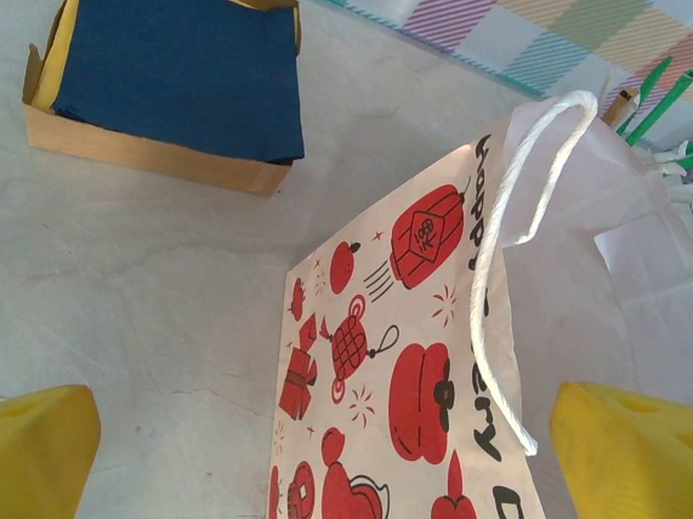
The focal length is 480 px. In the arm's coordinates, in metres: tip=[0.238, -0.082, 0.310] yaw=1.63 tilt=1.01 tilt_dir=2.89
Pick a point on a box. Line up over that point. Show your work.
Box: at (50, 131)
Where the gripper would land: (137, 457)
Error right in the image ~ -0.104 m
Error up in the image ~ 0.221 m
Image right, in the arm's axes = (cos(yaw), sin(yaw)) = (cos(1.63), sin(1.63)) = (-0.059, 0.998)
Image up, in the arm's axes = (-sin(yaw), cos(yaw)) = (-0.998, -0.059)
Move = error right * image right + error up * image up = -0.104 * (-0.059, 0.998) + 0.221 * (-0.998, -0.059) = (-0.214, -0.117) m
New position = tip + move = (0.238, -0.082) + (-0.214, -0.117) = (0.024, -0.199) m
Length of the move = sqrt((-0.214)**2 + (-0.117)**2) = 0.244 m
Lined up already (within 0.02 m)? 0.244 >= 0.02, so no
